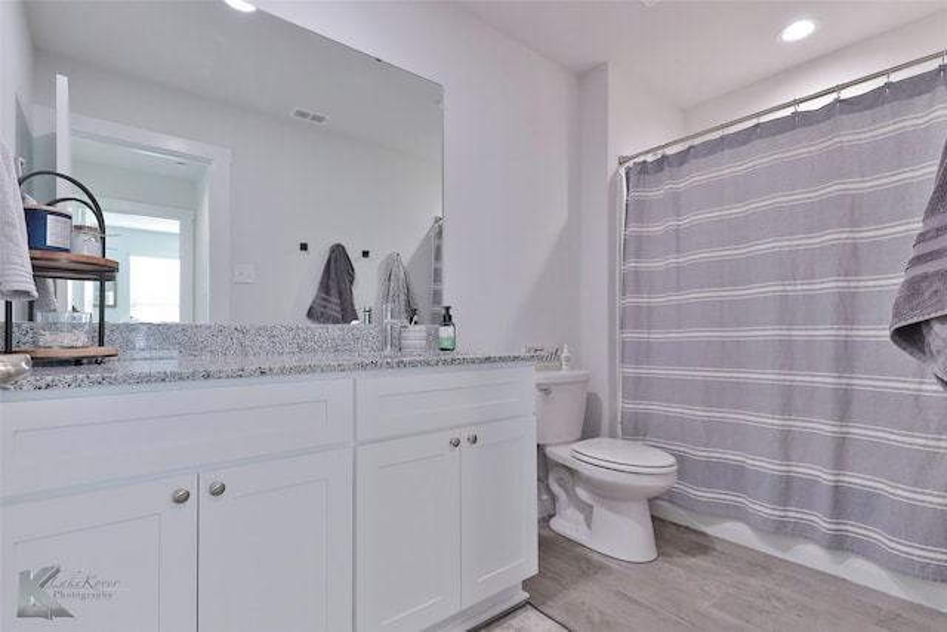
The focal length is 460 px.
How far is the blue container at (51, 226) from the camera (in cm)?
103.9
